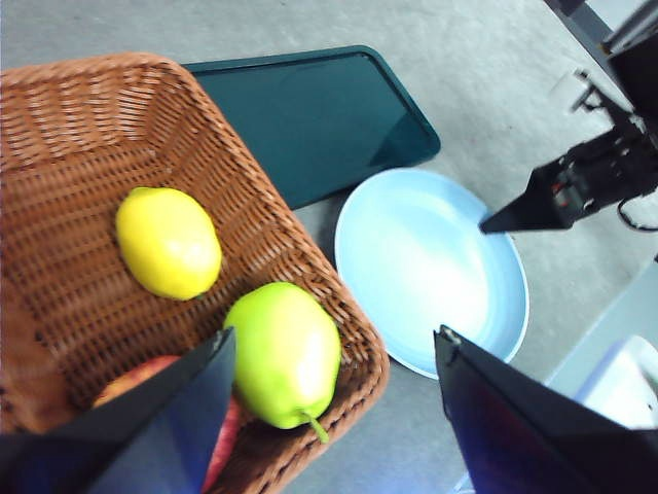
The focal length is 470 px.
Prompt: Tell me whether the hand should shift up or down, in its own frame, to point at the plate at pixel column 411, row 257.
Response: down

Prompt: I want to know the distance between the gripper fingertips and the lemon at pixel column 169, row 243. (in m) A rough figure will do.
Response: about 0.19m

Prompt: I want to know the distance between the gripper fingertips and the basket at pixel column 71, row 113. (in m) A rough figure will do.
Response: about 0.30m

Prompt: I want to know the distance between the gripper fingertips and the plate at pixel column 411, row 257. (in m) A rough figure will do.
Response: about 0.33m

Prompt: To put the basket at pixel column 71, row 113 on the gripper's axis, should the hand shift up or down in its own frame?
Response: up

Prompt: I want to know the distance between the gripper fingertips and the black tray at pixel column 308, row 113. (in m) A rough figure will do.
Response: about 0.38m

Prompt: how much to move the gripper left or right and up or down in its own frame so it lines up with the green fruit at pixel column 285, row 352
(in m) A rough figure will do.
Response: left 0.03m / down 0.07m

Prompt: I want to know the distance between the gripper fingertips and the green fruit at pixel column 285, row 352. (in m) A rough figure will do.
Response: about 0.14m

